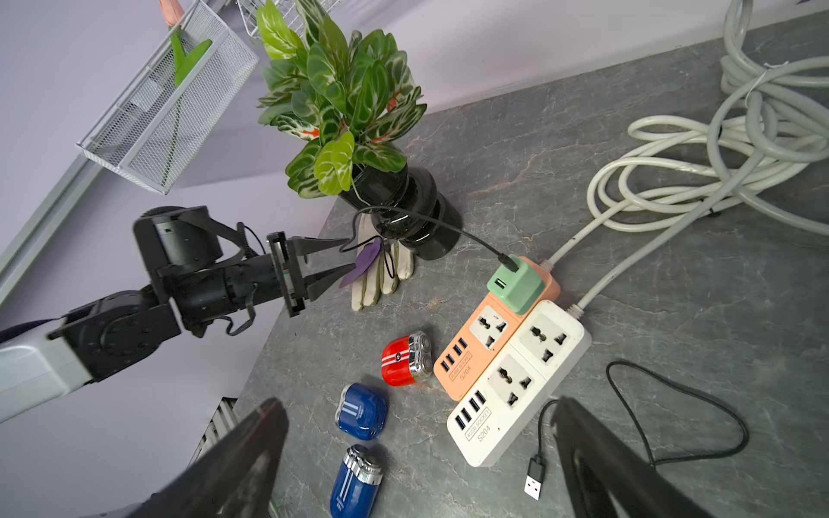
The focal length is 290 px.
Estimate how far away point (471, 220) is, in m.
0.43
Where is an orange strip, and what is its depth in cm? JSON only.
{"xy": [471, 347], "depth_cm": 31.3}
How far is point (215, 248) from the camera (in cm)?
30.6
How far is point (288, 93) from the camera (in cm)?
25.2
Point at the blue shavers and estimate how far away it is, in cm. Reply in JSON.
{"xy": [361, 410], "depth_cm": 36.5}
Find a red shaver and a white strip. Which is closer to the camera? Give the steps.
Red shaver: pixel (396, 363), depth ~ 36.1 cm
White strip: pixel (516, 380), depth ~ 27.4 cm
Depths: 27.4 < 36.1
Answer: white strip
